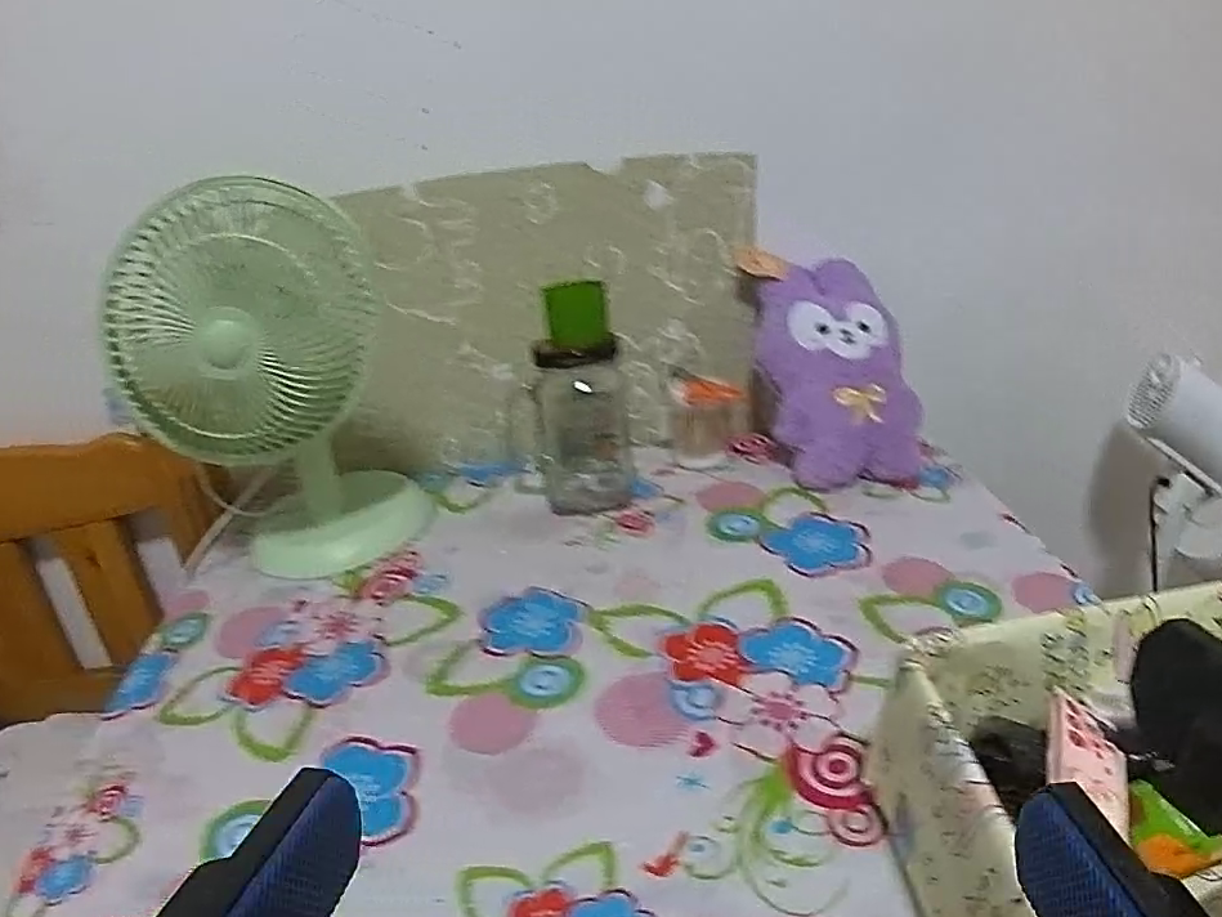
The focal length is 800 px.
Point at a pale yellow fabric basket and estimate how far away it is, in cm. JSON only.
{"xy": [947, 849], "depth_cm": 26.9}
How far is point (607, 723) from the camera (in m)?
0.434
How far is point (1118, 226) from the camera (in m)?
0.751
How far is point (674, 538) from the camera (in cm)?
61.5
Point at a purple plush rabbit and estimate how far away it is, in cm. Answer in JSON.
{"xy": [837, 379], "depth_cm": 65.9}
